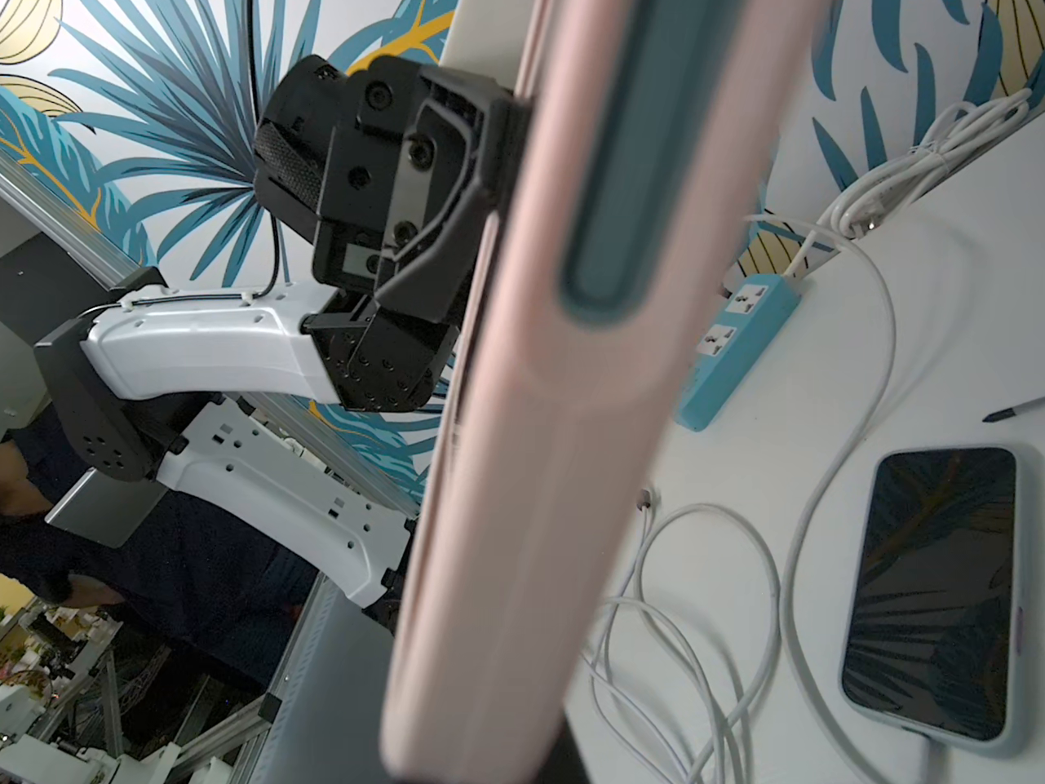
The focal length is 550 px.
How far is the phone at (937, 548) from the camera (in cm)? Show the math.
Physical size: about 14.8 cm
Opposite edges: (927, 735), (943, 447)
Size in the image = sqrt((943 - 927)^2 + (735 - 447)^2) = 288 px
Distance from the camera = focal length * physical size / size in the image = 550 * 14.8 / 288 = 28.3 cm
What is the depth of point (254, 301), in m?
0.328
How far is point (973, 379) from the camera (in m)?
0.355
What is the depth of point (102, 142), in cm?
66.9
